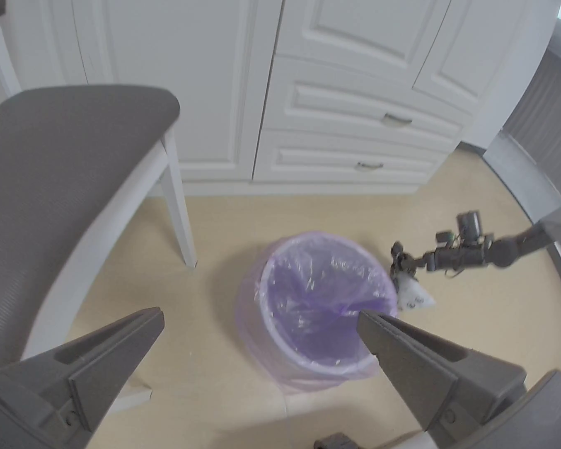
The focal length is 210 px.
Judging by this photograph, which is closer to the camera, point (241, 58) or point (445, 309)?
point (241, 58)

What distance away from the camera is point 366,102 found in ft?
1.630

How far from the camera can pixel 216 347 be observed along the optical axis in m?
0.445

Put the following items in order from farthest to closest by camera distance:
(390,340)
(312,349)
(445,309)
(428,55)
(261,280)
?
(445,309), (428,55), (312,349), (261,280), (390,340)

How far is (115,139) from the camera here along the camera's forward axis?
0.463 feet

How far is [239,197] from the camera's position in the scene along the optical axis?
71.2 cm

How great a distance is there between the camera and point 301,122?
514 mm

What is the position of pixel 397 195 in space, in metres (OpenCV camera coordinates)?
(0.541, -0.127, 0.924)

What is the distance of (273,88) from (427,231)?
832 mm

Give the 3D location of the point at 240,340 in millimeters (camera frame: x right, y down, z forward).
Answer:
(-89, 274, 466)

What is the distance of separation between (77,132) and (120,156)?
62 mm

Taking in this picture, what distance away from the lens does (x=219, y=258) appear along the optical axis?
1.879 feet

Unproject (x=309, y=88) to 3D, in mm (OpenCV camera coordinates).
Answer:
(73, -312, 440)

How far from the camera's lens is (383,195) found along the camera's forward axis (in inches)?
35.34

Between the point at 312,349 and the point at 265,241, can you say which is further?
the point at 265,241

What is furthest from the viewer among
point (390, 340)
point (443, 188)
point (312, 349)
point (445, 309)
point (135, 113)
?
point (443, 188)

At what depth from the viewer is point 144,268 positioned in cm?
50.0

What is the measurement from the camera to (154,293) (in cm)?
47.3

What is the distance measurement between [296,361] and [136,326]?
0.258m

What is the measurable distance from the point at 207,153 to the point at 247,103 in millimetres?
175

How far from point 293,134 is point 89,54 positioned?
0.515 metres

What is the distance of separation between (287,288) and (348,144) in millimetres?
468
